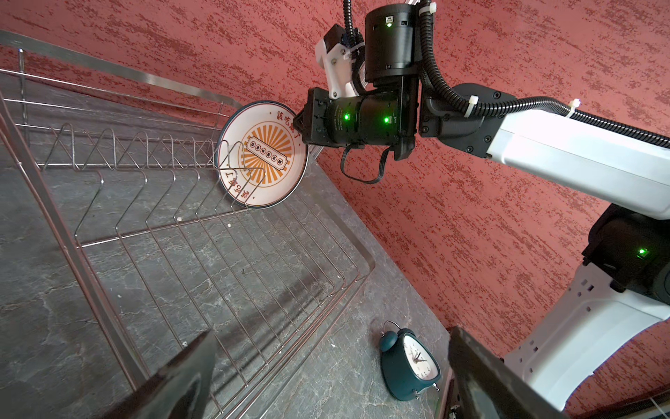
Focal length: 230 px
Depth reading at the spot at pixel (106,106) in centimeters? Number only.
39.9

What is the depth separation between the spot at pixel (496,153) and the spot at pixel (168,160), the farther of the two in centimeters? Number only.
16.3

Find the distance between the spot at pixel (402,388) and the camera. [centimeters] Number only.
36.3

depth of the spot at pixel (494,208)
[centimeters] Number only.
62.7

